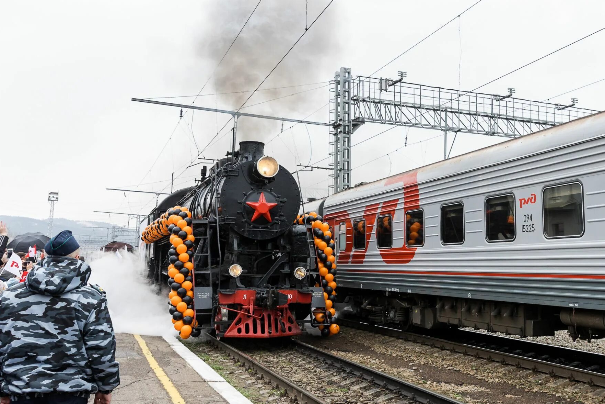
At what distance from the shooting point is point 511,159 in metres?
7.85

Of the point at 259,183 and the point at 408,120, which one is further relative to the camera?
the point at 408,120

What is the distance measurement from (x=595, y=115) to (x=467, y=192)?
2.40 meters

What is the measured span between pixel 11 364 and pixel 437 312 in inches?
322

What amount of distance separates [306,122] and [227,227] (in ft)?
26.0

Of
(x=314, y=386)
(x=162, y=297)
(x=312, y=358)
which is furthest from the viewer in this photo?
(x=162, y=297)

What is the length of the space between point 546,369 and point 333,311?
13.1 feet

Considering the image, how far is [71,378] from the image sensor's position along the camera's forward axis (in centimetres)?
271

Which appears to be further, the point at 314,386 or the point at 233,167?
the point at 233,167

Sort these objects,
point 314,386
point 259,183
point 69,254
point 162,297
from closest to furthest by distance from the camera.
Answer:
point 69,254, point 314,386, point 259,183, point 162,297

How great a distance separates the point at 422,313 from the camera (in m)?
10.4

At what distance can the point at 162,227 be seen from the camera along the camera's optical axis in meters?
12.2

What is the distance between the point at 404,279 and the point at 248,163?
3.62 metres

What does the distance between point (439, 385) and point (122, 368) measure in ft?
13.4

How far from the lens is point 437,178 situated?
9464 mm

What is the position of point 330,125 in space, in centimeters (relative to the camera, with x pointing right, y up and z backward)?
(99, 268, -1957)

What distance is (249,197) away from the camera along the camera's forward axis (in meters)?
10.2

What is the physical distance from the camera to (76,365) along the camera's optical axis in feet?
9.02

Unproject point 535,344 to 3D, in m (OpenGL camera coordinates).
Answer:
(3.92, -2.39, -9.31)

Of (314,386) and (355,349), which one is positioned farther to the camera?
(355,349)

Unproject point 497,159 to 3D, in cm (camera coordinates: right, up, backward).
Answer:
(286, 62, -815)

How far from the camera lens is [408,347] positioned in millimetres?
9735

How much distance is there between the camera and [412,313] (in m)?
10.7
